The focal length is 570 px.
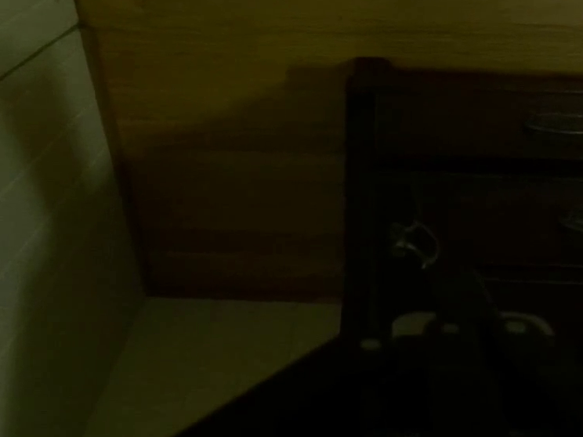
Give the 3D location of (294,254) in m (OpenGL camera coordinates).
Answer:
(0.007, -0.071, -1.151)

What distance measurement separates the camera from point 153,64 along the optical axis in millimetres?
963

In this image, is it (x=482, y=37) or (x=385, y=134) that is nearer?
(x=385, y=134)

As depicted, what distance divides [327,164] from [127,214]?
15.97 inches

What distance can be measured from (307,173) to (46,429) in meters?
0.586

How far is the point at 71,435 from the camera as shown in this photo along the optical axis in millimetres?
995

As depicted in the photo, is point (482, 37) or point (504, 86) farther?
point (482, 37)

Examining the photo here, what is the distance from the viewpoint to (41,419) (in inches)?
35.73

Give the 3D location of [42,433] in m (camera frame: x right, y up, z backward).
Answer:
(-0.377, -0.329, -0.914)

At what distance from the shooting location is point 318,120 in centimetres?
97.7

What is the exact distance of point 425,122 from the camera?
65.2 cm

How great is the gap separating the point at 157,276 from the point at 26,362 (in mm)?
390

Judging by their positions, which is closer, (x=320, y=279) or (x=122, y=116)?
(x=122, y=116)

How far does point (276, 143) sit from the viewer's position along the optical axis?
3.325ft

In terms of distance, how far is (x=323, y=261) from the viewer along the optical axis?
1.152m

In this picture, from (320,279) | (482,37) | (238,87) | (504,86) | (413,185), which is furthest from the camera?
(320,279)

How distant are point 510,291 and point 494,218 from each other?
0.343ft

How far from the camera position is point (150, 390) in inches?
42.05

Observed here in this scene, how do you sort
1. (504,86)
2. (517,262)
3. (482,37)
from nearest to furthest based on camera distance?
(517,262) < (504,86) < (482,37)

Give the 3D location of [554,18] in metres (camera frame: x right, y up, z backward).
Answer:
(0.390, 0.298, -0.825)

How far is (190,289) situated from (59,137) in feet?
1.458

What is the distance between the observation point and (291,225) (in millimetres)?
1113

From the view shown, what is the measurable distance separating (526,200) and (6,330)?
0.695 meters
